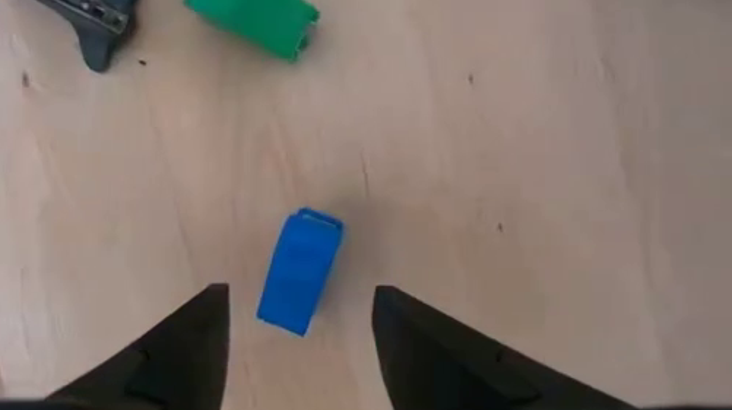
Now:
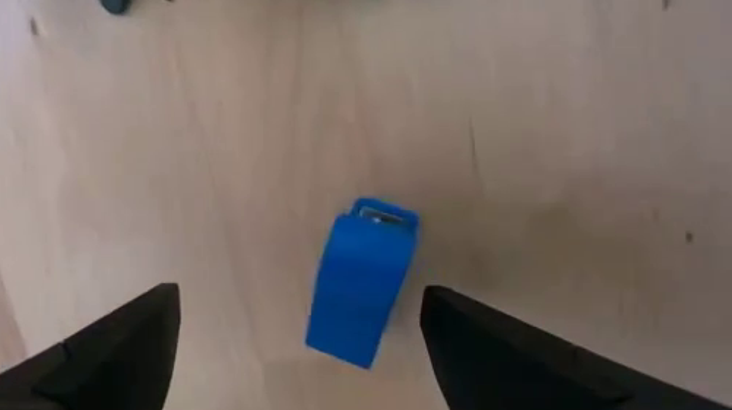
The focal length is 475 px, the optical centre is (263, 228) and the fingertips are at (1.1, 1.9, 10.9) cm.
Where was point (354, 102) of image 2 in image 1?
[282, 142]
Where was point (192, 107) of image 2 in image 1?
[159, 144]
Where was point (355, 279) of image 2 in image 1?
[299, 265]
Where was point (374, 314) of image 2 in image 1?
[310, 292]
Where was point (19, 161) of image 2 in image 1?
[3, 188]
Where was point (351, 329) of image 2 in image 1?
[293, 304]
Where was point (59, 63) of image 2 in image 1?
[46, 109]
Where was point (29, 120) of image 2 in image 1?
[16, 154]
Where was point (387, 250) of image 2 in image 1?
[323, 243]
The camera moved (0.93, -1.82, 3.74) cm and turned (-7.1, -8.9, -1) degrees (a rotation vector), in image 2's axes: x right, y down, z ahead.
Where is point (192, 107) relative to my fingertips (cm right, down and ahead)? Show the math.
Same point in image 1: (159, 144)
Lens distortion: small
Without the rotation = (159, 144) rotated by (7.1, 8.9, 1) degrees = (234, 83)
Shift in x = 234 - 192 = 42 px
Pixels from centre = 234 - 263 = -29 px
Depth = (focal length * move right - pixels from centre * move ahead) / shift = (475 * 0.93 - (-29) * 3.74) / 42 = (441.75 - (-108.46)) / 42 = 550.21 / 42 = 13.1 cm
Right of the camera = (x - centre x) * depth / focal length = (192 - 263) * 13.1 / 475 = -2.0 cm
Down from the camera = (y - centre y) * depth / focal length = (107 - 228) * 13.1 / 475 = -3.3 cm
Offset = (right, down, depth) - fingertips = (-2.0, -3.3, 13.1) - (1.1, 1.9, 10.9) = (-3.1, -5.2, 2.2) cm
Would closing now pinch that exact spot? no
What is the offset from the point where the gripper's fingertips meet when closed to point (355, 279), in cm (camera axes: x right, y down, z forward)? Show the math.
Same point in image 1: (299, 265)
Lens distortion: small
Without the rotation = (299, 265) rotated by (7.1, 8.9, 1) degrees = (374, 207)
Shift in y = 207 - 279 = -72 px
Pixels from centre = 207 - 228 = -21 px
Depth = (focal length * move down - pixels from centre * move ahead) / shift = (475 * (-1.82) - (-21) * 3.74) / (-72) = (-864.5 - (-78.54)) / (-72) = -785.96 / (-72) = 10.9 cm
Right of the camera = (x - centre x) * depth / focal length = (355 - 263) * 10.9 / 475 = 2.1 cm
Down from the camera = (y - centre y) * depth / focal length = (279 - 228) * 10.9 / 475 = 1.2 cm
Offset = (right, down, depth) - fingertips = (2.1, 1.2, 10.9) - (1.1, 1.9, 10.9) = (1.0, -0.7, 0.0) cm
Would closing now pinch that exact spot? yes
